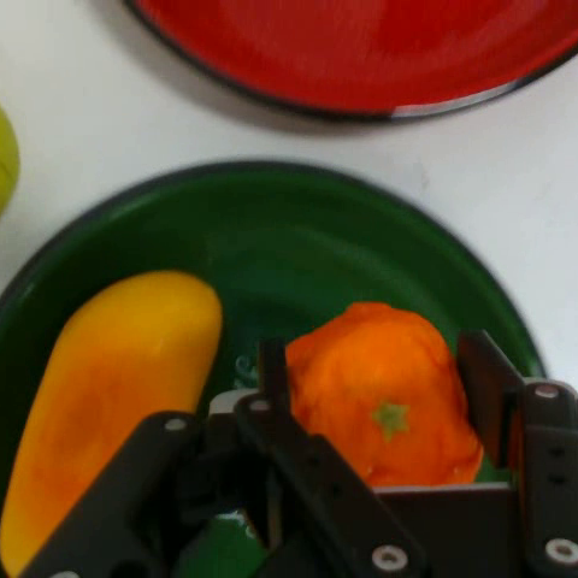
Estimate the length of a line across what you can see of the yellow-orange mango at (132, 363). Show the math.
Real size: about 9.7 cm
Edges: (9, 478), (212, 289)
Size in the image = sqrt((212 - 9)^2 + (478 - 289)^2) = 277 px
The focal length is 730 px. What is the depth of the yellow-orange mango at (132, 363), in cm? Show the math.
Depth = focal length * real size / size in the image = 730 * 9.7 / 277 = 25.6 cm
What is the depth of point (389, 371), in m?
0.181
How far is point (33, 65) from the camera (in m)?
0.309
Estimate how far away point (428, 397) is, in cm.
17.8
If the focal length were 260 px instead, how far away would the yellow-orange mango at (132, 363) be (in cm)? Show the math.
Depth = focal length * real size / size in the image = 260 * 9.7 / 277 = 9.1 cm
